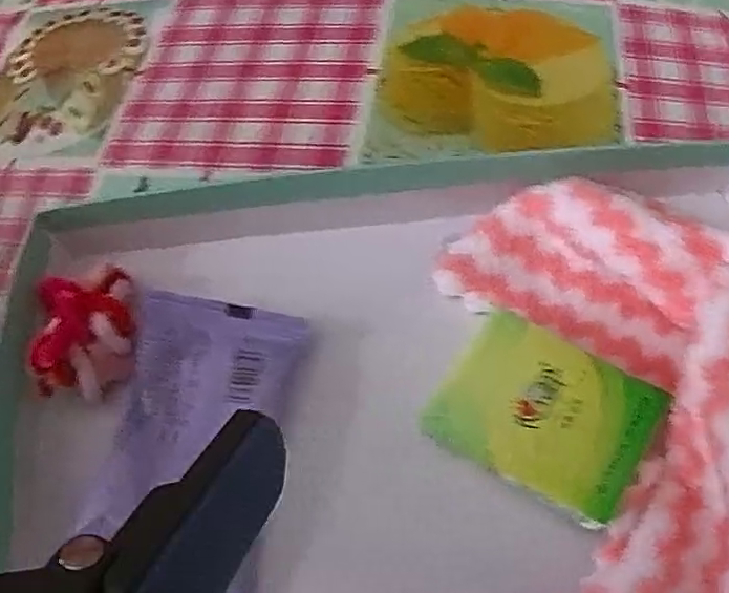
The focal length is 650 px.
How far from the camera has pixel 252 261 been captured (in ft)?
0.817

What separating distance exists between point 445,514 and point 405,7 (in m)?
0.245

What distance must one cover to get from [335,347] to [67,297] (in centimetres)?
10.3

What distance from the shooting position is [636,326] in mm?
206

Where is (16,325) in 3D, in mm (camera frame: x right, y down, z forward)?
(-136, 14, 223)

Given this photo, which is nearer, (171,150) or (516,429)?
(516,429)

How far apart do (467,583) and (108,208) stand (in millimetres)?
184

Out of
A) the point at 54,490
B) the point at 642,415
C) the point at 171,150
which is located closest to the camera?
the point at 642,415

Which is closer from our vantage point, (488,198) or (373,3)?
(488,198)

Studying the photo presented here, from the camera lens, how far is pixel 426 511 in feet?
0.646

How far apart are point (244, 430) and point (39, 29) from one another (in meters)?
0.360

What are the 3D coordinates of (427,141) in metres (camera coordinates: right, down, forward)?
(0.026, -0.066, 0.269)

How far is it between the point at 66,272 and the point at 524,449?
0.646 ft

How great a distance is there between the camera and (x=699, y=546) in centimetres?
15.8

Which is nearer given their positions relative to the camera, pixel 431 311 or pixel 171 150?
pixel 431 311

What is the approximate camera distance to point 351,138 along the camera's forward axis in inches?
10.82

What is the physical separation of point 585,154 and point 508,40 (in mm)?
103

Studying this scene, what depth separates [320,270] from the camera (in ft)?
0.798

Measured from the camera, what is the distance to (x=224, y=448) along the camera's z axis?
3.94 inches

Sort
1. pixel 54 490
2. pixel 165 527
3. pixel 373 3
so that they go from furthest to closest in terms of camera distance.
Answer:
pixel 373 3
pixel 54 490
pixel 165 527

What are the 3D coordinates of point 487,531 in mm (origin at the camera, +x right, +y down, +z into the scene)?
(35, 74, 191)

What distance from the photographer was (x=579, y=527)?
0.186m

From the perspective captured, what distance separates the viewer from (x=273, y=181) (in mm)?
232
